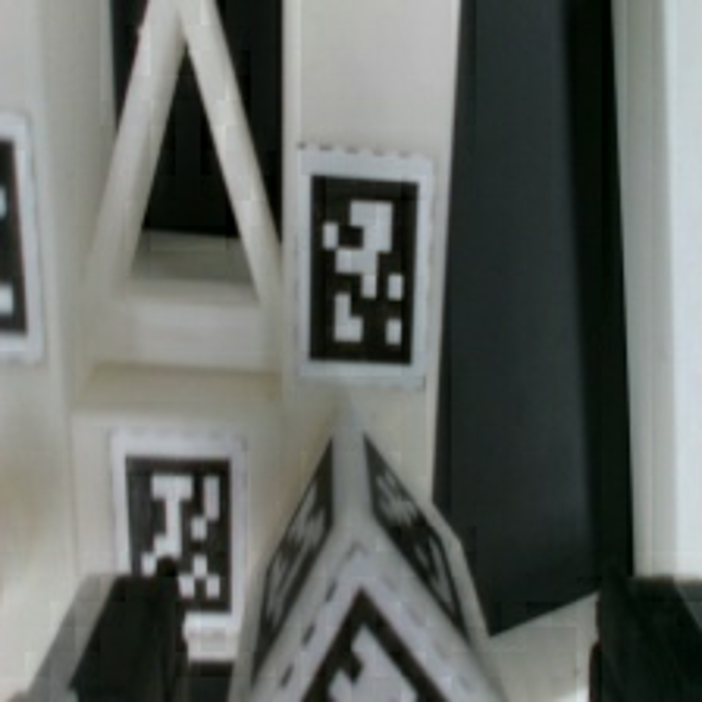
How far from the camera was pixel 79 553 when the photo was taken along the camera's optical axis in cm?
10.1

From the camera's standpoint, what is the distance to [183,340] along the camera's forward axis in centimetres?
10.2

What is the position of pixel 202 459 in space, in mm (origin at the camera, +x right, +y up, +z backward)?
(-31, -13, -99)

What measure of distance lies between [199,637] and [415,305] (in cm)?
6.0

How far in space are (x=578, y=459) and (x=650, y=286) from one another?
0.167ft

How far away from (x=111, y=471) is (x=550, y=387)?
0.558 feet

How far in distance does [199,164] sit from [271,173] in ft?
0.09

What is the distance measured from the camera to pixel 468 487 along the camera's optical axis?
213mm

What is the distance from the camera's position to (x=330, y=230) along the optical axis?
9.3cm

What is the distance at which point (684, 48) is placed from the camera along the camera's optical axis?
0.16 m

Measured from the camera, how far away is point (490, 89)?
186 millimetres

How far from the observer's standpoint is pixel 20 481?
9.8cm

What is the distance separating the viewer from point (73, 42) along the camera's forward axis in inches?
3.75

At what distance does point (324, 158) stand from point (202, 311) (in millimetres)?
32

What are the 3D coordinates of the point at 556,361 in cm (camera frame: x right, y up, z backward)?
(8.3, -0.4, -20.7)

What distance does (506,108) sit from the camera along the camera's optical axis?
0.616ft

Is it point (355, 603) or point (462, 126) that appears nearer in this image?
point (355, 603)

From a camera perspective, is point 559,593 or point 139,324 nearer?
point 139,324

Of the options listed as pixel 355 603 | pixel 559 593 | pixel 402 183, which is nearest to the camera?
pixel 355 603

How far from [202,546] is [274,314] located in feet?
0.10

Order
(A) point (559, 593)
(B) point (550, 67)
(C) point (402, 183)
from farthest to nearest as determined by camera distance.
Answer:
(A) point (559, 593), (B) point (550, 67), (C) point (402, 183)

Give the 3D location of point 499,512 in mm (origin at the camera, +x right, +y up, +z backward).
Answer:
(63, -41, -216)

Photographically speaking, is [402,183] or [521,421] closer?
[402,183]
